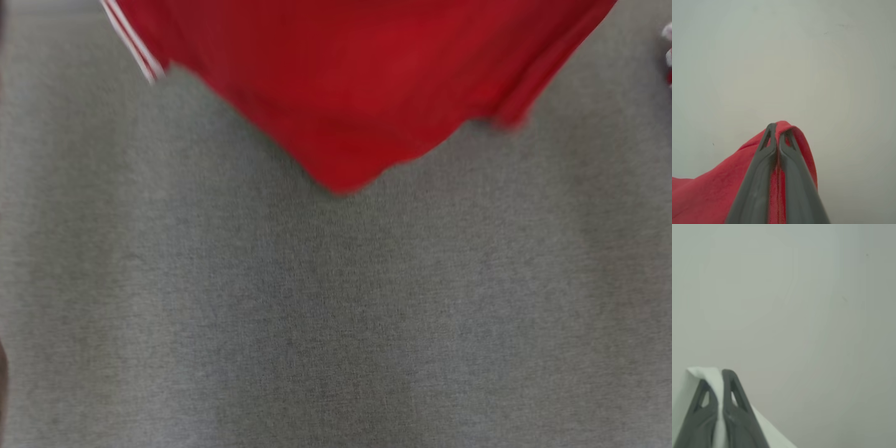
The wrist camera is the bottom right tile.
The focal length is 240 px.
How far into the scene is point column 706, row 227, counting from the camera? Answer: 0.380 m.
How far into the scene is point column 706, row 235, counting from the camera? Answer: 0.380 m.
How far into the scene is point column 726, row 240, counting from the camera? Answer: 0.407 m.
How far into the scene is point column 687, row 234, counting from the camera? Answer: 0.357 m.
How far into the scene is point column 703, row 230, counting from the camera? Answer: 0.377 m.
